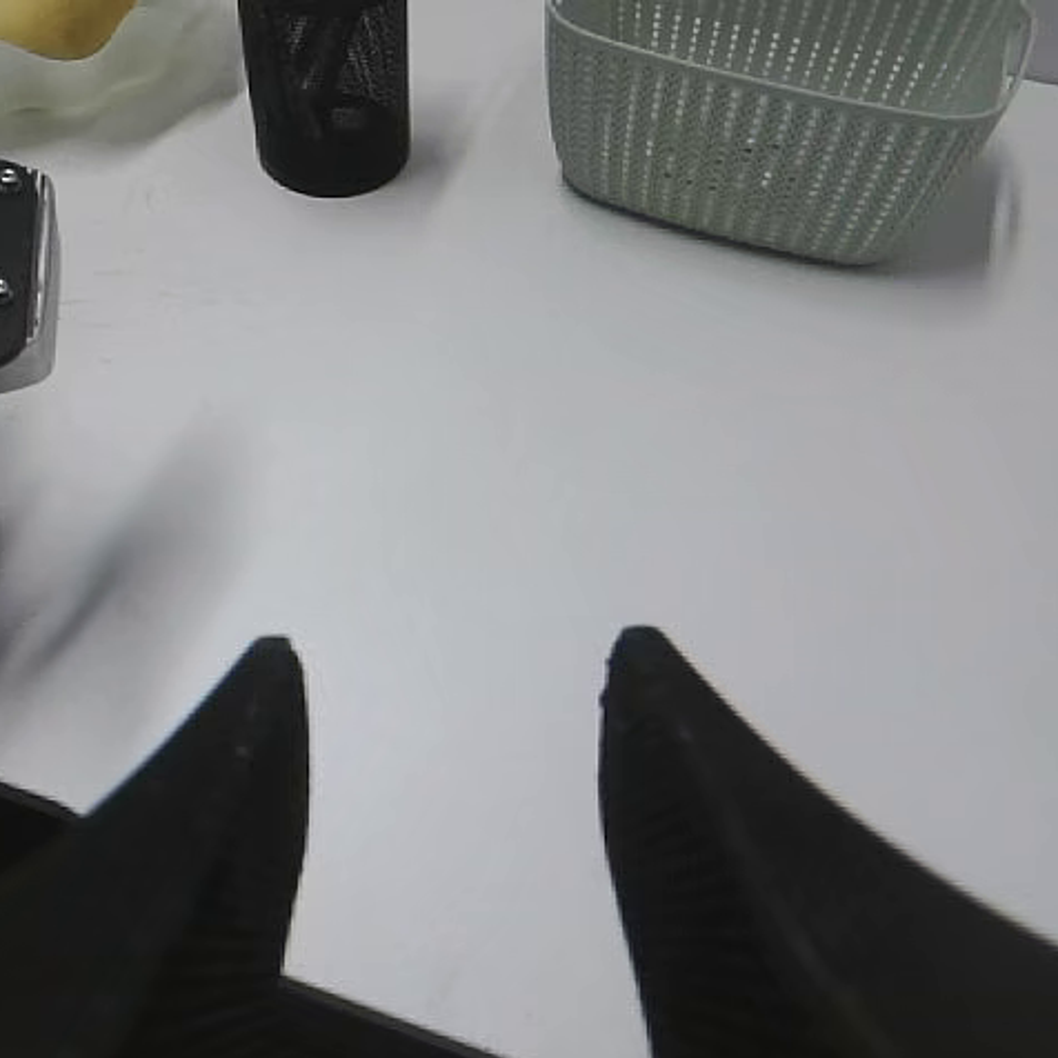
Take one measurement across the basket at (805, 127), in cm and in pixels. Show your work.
Actual size ≈ 18.3 cm
Edge pixels: (554, 132), (990, 132)
Size in the image = 990 − 554 = 436 px
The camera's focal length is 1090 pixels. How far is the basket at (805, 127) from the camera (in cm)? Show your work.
Distance from the camera = focal length × actual size / size in the image = 1090 × 18.3 / 436 = 45.8 cm
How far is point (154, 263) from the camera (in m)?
0.490
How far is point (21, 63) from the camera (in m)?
0.511
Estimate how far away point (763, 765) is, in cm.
9.0
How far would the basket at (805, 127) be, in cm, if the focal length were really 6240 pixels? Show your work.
Distance from the camera = focal length × actual size / size in the image = 6240 × 18.3 / 436 = 261.9 cm
